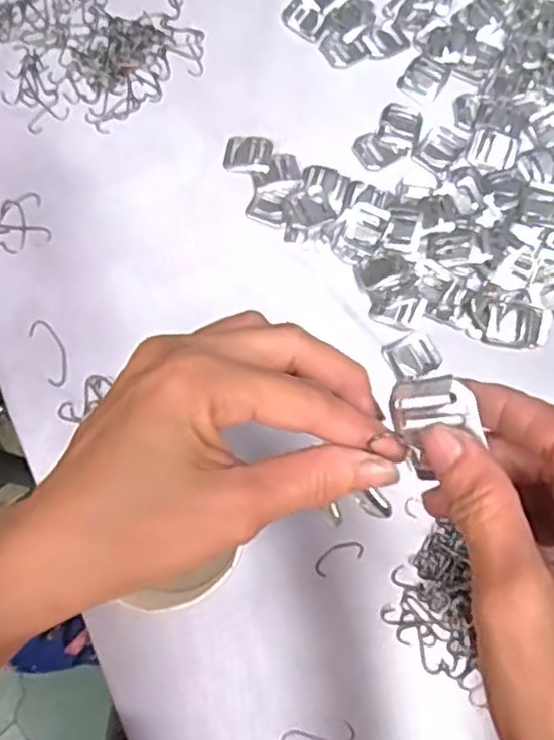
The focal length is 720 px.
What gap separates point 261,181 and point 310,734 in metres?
0.368

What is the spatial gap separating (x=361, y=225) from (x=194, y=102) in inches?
6.35

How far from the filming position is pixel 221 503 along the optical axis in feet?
0.696

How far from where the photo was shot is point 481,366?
0.492 metres

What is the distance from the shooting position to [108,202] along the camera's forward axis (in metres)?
0.517

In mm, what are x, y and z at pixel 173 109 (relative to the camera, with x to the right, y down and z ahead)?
(-78, -198, 537)

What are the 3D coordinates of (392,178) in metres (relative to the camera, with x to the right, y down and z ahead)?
(0.085, -0.141, 0.522)

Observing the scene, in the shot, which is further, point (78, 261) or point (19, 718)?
point (19, 718)

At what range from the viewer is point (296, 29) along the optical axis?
55.4cm

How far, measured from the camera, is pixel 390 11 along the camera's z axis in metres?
0.563

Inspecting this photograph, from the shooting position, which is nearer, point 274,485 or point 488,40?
point 274,485

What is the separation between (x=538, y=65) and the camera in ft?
1.776

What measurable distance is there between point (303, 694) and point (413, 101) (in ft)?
1.394

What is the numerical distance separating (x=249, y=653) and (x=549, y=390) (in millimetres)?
264

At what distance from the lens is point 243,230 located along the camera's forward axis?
512 mm

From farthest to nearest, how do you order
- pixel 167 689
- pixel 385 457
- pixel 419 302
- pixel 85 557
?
1. pixel 419 302
2. pixel 167 689
3. pixel 385 457
4. pixel 85 557

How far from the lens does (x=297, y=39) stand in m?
0.553

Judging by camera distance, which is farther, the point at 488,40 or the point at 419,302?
the point at 488,40

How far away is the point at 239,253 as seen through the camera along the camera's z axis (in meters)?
0.509

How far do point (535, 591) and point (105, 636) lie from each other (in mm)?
313

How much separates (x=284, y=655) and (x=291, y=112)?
382mm

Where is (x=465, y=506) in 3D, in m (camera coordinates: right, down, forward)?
(0.054, 0.039, 0.207)

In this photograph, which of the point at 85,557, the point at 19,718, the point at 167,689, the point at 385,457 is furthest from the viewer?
the point at 19,718
